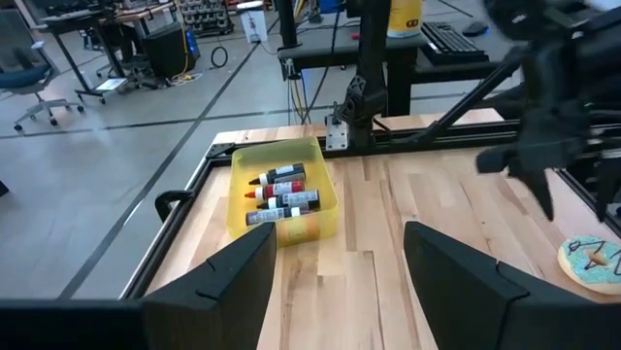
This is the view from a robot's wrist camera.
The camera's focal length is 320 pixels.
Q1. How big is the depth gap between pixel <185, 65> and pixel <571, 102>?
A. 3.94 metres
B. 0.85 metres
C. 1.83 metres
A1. A

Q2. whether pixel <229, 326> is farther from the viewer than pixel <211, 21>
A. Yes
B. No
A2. B

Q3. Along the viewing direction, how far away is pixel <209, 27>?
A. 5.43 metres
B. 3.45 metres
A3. A

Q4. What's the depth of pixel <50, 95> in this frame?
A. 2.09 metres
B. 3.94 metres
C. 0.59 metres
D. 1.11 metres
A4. B

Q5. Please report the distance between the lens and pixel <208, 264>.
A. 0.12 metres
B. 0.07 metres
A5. B

